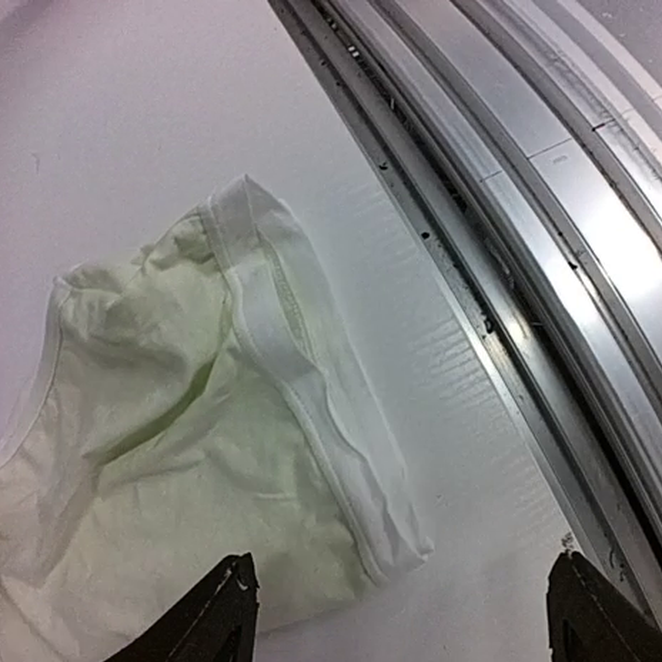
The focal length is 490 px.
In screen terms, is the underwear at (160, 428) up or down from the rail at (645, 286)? down
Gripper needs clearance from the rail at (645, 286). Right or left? left
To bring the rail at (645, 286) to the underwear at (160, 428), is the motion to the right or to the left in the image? left
